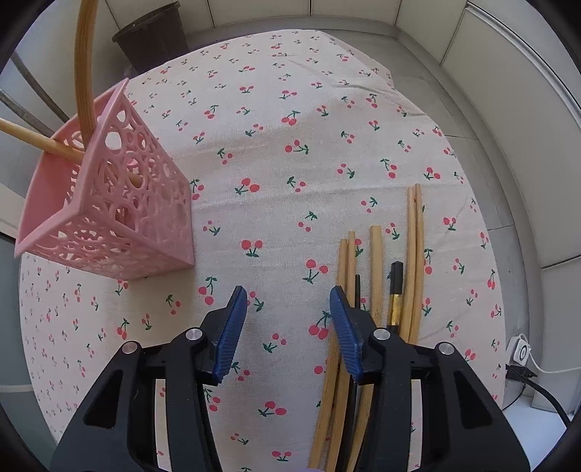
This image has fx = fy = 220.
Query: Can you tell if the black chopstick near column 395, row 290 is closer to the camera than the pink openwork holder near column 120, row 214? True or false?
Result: false
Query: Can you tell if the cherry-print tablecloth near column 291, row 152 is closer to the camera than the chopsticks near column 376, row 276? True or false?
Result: false
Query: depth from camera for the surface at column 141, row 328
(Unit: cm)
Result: 12.9 centimeters
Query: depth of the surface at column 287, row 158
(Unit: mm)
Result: 157 millimeters
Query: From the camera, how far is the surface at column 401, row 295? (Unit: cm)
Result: 12.9 centimeters
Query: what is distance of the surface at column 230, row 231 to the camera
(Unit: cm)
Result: 14.6 centimeters
